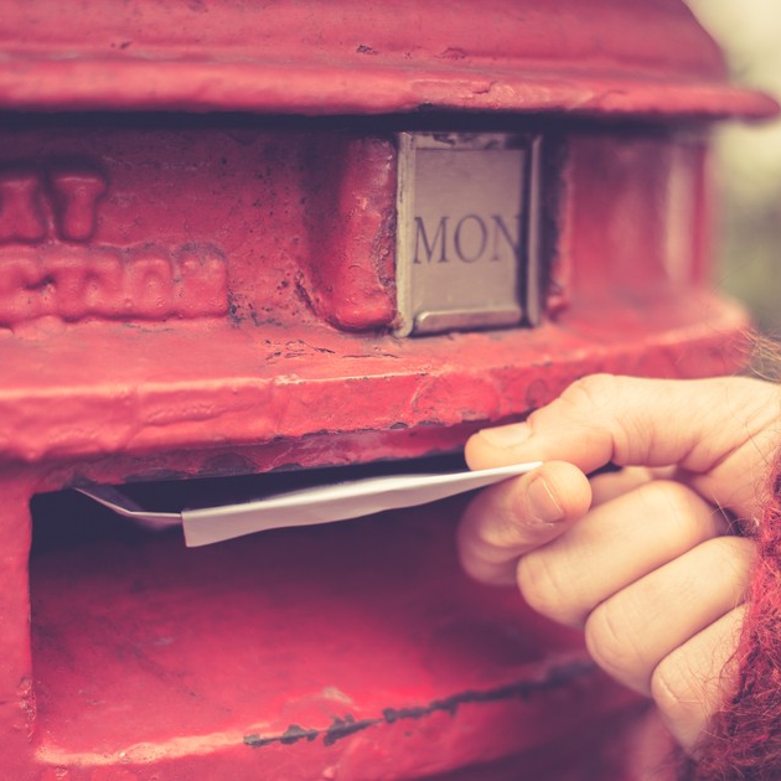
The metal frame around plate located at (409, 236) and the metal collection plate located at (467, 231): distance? 2.4cm
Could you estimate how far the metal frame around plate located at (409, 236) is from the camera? 49.7cm
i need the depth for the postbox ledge 46.7cm
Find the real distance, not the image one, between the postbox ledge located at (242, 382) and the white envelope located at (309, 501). 3.5cm
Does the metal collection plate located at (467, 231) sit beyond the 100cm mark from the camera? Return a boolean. false
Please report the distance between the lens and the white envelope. 47.4cm
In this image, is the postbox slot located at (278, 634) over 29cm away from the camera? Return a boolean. true
